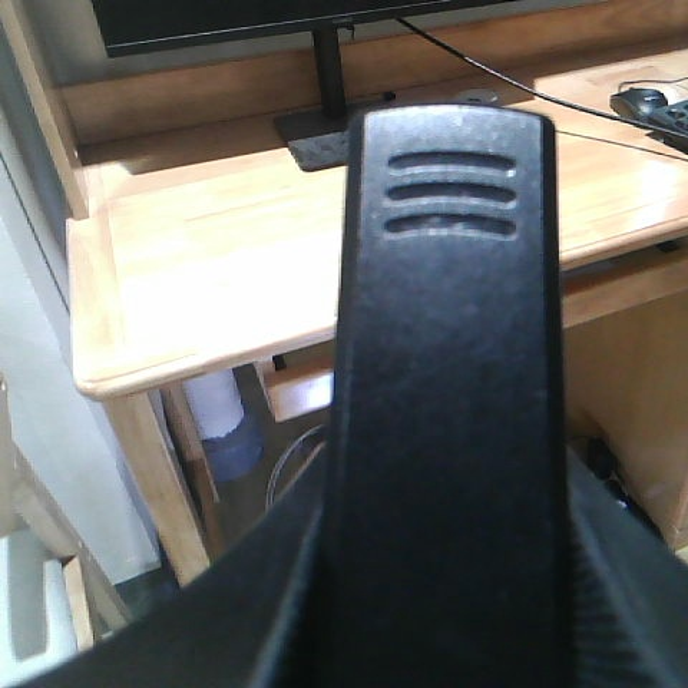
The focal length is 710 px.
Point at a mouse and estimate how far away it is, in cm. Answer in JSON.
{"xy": [632, 103], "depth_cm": 98.1}
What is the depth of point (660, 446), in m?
1.241
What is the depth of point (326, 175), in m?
0.885
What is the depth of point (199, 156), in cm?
93.9
